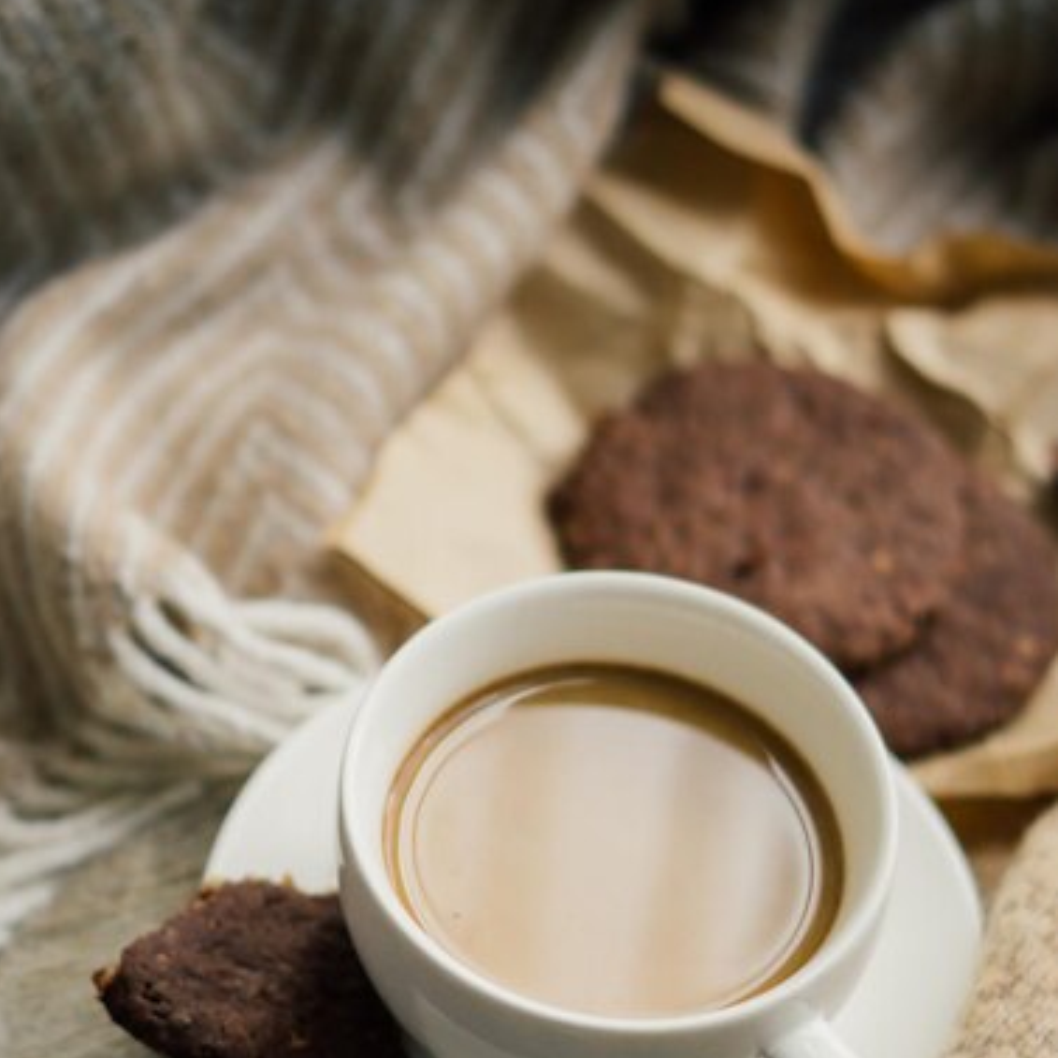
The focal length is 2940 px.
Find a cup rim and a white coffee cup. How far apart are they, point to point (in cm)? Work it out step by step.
Cup rim: pixel (587, 1020), depth ≈ 50.8 cm
White coffee cup: pixel (677, 1050), depth ≈ 51.1 cm
Gap in the image plane ≈ 1.7 cm
Depth gap = 51.1 - 50.8 = 0.3 cm
Distance = √(gap in the image plane² + depth gap²) = √(1.7² + 0.3²) = 1.7 cm
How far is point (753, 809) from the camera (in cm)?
57.6
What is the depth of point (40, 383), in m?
0.68
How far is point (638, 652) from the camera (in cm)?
58.3
